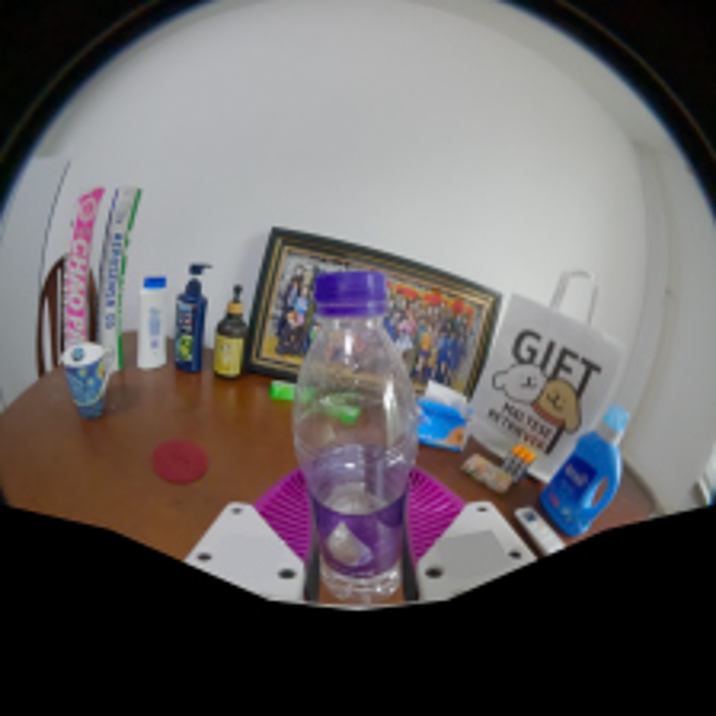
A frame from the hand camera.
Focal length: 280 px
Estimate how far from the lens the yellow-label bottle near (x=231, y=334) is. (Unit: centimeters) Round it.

54

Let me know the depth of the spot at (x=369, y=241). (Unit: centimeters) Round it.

66

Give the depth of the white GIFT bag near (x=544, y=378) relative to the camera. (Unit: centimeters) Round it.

49

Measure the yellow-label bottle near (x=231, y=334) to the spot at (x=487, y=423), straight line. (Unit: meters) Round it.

0.60

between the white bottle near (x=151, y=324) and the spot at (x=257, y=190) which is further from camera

spot at (x=257, y=190)

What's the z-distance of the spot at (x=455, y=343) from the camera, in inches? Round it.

28

